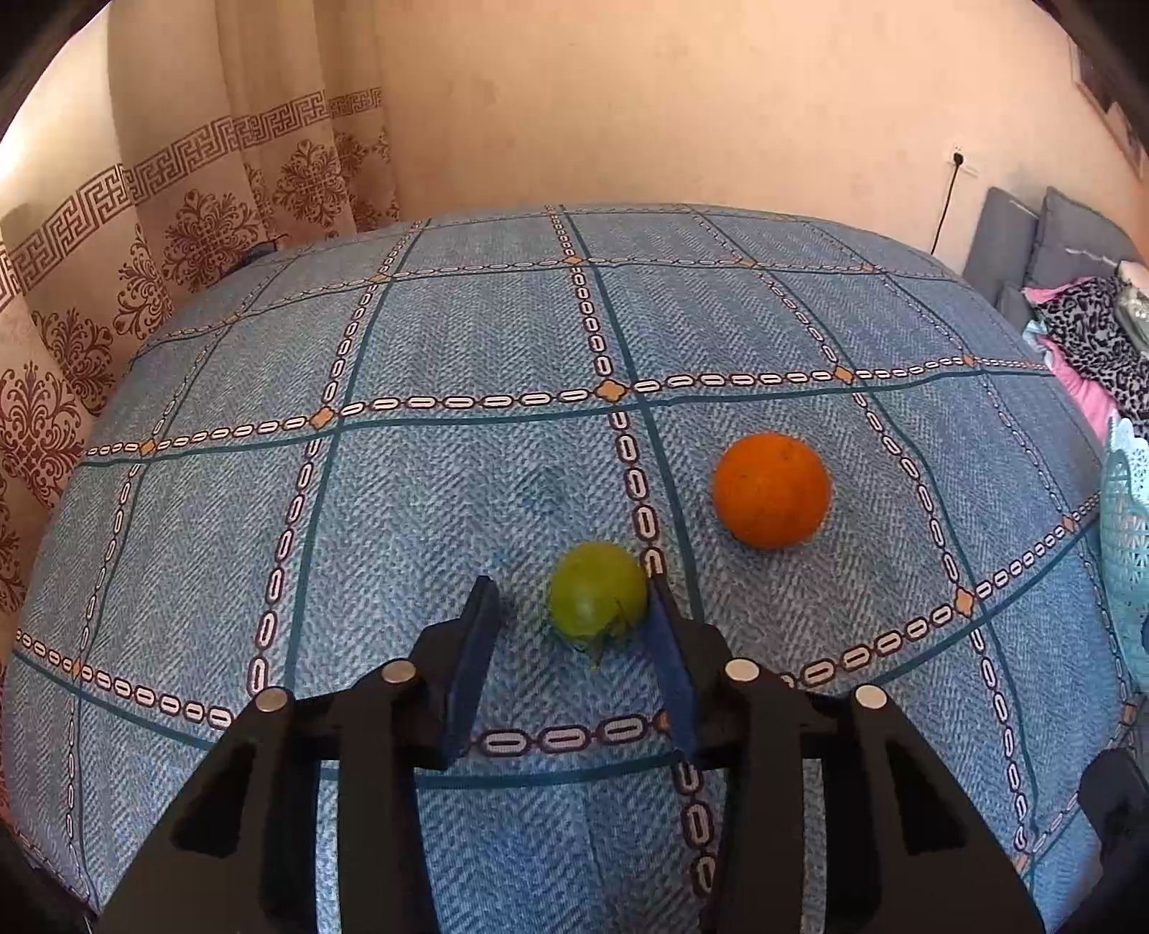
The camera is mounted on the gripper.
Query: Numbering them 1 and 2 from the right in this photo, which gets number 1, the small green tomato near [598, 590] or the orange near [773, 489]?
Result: The orange
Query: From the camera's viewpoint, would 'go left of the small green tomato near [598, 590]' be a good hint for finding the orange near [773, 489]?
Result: No
